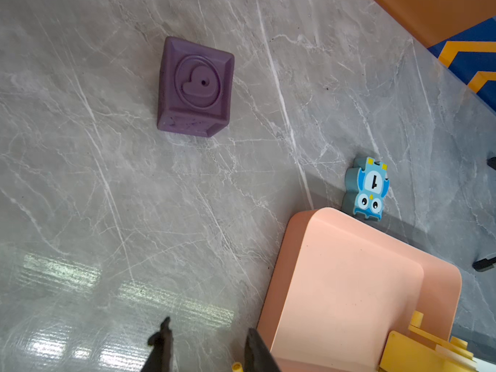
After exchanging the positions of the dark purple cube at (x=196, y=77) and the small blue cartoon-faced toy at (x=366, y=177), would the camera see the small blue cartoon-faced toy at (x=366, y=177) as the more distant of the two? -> no
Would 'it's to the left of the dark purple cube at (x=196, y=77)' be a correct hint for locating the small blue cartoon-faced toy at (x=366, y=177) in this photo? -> no
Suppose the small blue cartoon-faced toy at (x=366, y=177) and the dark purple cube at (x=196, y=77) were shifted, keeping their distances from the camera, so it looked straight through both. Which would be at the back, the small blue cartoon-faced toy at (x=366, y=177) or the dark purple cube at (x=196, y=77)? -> the small blue cartoon-faced toy
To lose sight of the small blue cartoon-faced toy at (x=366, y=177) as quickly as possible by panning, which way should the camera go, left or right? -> left
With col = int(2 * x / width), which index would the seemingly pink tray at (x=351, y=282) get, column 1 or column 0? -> column 1
